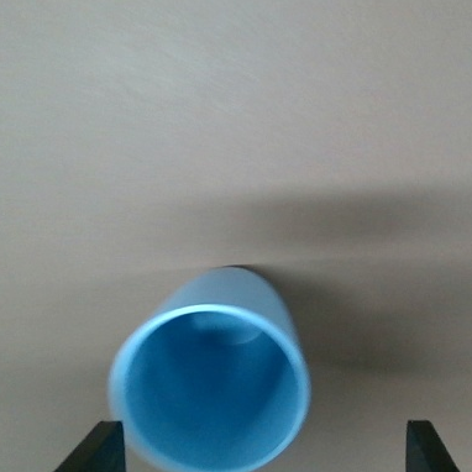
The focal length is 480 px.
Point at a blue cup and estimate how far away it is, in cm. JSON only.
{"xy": [209, 381], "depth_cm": 25.6}
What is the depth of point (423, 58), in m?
0.26
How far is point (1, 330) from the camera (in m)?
0.28
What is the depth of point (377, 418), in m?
0.31
